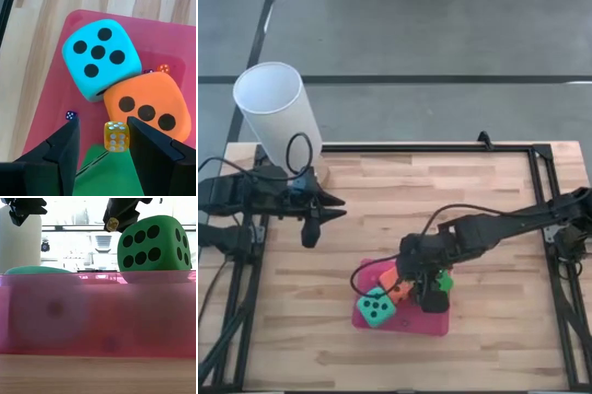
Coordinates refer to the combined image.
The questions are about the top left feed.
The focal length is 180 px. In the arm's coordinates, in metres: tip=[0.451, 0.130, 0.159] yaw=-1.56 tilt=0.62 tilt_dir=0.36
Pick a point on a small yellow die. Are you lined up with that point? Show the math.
Small yellow die: at (116, 136)
Where the gripper would land if it went straight down: (106, 127)
Error right in the picture ≈ 0.007 m
Error up in the picture ≈ -0.005 m
Picture right, in the arm's axes = (cos(yaw), sin(yaw)) = (cos(-1.56), sin(-1.56)) = (0.011, -1.000)
Picture up, in the arm's axes = (-sin(yaw), cos(yaw)) = (1.000, 0.011)
Move = error right × picture right + error up × picture up = 0.007 × (0.011, -1.000) + (-0.005) × (1.000, 0.011) = (-0.005, -0.007) m
New position = tip + move = (0.451, 0.130) + (-0.005, -0.007) = (0.446, 0.123) m
Length of the move = √((-0.005)² + (-0.007)²) = 0.009 m
Lined up (within 0.02 m)? 0.009 < 0.02, so yes
